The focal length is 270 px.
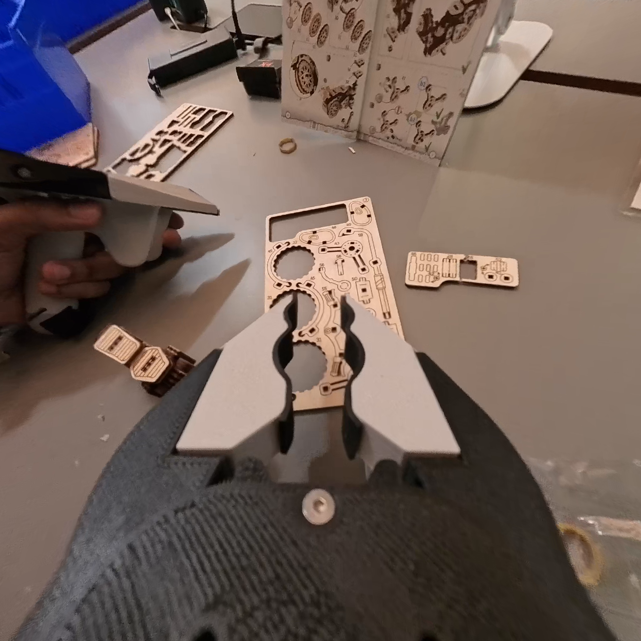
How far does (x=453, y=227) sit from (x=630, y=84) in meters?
0.22

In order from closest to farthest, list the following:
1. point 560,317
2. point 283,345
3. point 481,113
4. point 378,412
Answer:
point 378,412 < point 283,345 < point 560,317 < point 481,113

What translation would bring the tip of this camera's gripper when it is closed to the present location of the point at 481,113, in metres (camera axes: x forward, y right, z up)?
(0.100, 0.151, 0.180)

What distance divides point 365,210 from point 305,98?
0.14m

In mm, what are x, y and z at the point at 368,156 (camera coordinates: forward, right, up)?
(253, 45, 154)

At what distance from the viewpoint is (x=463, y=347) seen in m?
0.16

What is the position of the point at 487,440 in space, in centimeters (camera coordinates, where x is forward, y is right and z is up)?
(6.5, 4.1, -2.9)

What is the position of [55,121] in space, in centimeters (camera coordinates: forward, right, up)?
(35.8, -35.2, 26.5)

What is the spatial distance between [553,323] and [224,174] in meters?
0.31

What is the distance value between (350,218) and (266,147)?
5.83 inches

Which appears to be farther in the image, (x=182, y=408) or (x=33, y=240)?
(x=33, y=240)

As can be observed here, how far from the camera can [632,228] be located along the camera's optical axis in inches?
6.87

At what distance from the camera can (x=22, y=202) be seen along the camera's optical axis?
160 millimetres

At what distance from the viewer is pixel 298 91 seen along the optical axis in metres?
0.26

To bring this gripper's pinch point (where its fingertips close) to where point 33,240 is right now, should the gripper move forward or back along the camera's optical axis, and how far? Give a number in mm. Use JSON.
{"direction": "forward", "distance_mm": 33}

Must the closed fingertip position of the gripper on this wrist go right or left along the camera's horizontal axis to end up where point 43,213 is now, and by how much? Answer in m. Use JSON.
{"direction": "left", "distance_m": 0.168}

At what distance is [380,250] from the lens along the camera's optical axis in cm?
19.9

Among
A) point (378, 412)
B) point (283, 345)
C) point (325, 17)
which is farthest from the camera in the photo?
point (325, 17)

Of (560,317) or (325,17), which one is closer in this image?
(560,317)

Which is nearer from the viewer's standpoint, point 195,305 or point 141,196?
point 141,196

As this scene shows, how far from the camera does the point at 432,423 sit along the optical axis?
0.07 metres

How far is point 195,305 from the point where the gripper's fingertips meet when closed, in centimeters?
11.3

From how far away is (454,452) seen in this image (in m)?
0.06

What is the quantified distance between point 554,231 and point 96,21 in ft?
3.14

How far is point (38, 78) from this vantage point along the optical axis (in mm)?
320

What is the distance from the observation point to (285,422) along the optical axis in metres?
0.07

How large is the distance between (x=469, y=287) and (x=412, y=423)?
0.457ft
